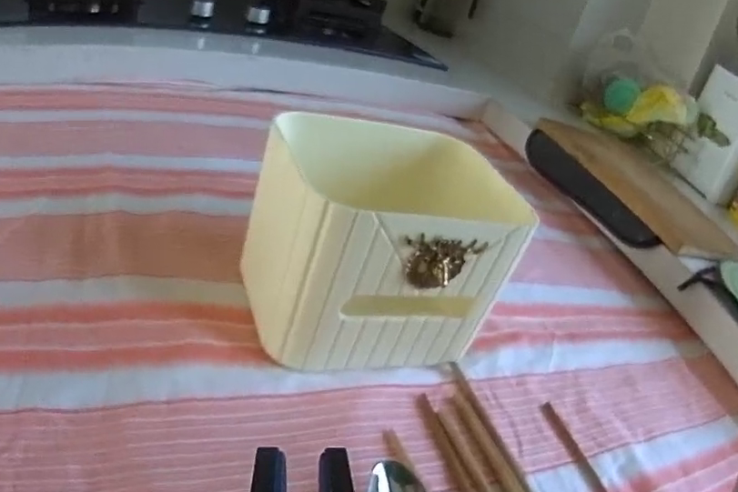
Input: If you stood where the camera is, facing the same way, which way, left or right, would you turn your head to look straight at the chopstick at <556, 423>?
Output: Right.
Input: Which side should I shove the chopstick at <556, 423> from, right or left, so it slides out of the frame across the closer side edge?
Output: Left.
